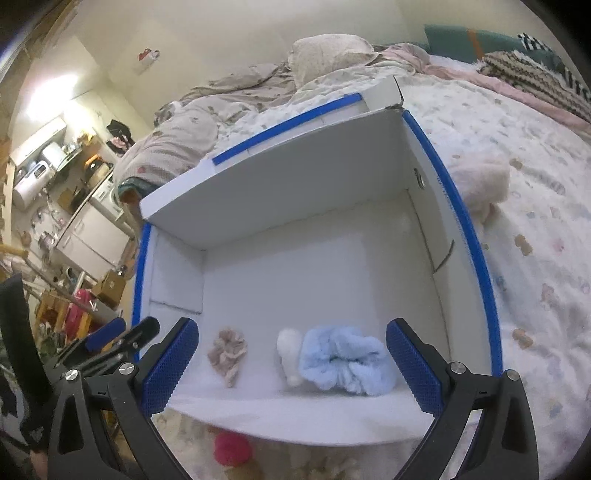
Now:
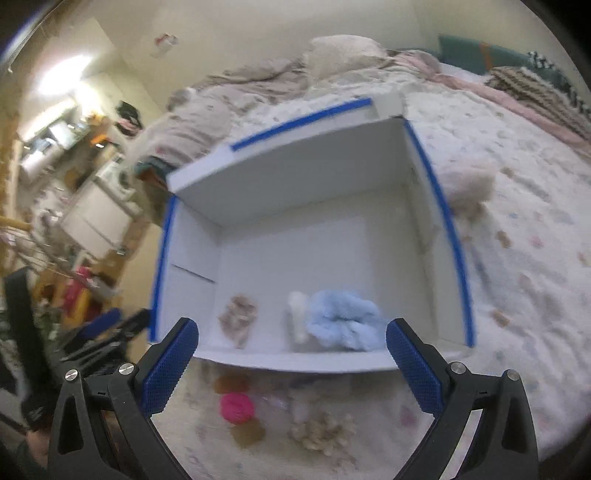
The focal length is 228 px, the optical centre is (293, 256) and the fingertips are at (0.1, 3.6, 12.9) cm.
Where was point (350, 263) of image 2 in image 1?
[349, 289]
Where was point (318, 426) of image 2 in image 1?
[318, 474]
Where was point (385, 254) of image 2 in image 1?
[390, 276]
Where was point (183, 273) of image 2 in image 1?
[162, 307]
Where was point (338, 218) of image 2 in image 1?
[333, 235]
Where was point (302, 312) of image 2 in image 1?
[295, 352]
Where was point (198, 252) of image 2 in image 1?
[178, 282]
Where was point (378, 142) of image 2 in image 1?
[373, 140]
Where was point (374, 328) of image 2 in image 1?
[378, 369]
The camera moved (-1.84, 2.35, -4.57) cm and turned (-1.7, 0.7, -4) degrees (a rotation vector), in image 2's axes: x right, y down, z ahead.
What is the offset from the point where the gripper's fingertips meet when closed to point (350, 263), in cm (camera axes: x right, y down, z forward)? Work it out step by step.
Same point in image 1: (349, 289)
Lens distortion: small
With the camera's turn undone = (349, 289) rotated by (1.7, -0.7, 4) degrees = (344, 286)
Parallax in y = 286 - 263 = 23 px
Pixels from centre = 286 - 256 = 30 px
Depth = (focal length * move down - pixels from centre * move ahead) / parallax = (228 * 2.35 - 30 * (-4.57)) / 23 = (535.8 - (-137.1)) / 23 = 672.9 / 23 = 29.3 cm
Right of the camera: about 7.5 cm
Down from the camera: about 0.9 cm
From the fingertips = (right, down, depth) - fingertips = (7.5, 0.9, 29.3) - (0.1, 3.6, 12.9) = (7.4, -2.7, 16.4) cm
If I closed now, would that point be between the fingertips? no
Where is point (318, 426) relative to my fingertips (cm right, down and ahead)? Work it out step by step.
Same point in image 1: (318, 474)
Lens distortion: too large to triangulate
Depth: about 19.8 cm
Right of the camera: about 2.7 cm
Down from the camera: about 18.7 cm
From the fingertips = (right, down, depth) - fingertips = (2.7, 18.7, 19.8) - (0.1, 3.6, 12.9) = (2.6, 15.1, 6.9) cm
If I closed now, would that point be between the fingertips? no
